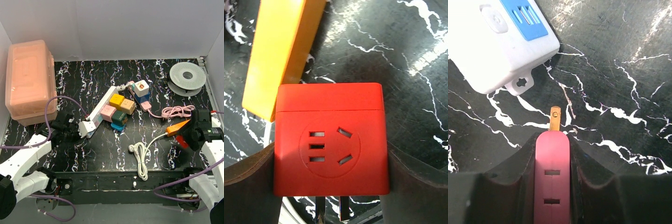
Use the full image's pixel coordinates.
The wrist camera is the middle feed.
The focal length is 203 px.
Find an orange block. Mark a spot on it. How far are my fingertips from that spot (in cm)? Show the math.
Where the fingertips would meet: at (331, 140), depth: about 14.9 cm
Orange block: at (280, 51), depth: about 15.7 cm
Ahead = object depth - fingertip depth = 15.7 - 14.9 = 0.8 cm
Right of the fingertips: about -3.9 cm
Down from the fingertips: about -6.7 cm
Distance = sqrt(ahead^2 + right^2 + down^2) = sqrt(0.8^2 + (-3.9)^2 + (-6.7)^2) = 7.8 cm
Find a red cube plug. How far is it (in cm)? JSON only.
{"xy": [330, 140], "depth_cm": 10.5}
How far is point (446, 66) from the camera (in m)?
0.178
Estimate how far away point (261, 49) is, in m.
0.160
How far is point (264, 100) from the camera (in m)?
0.179
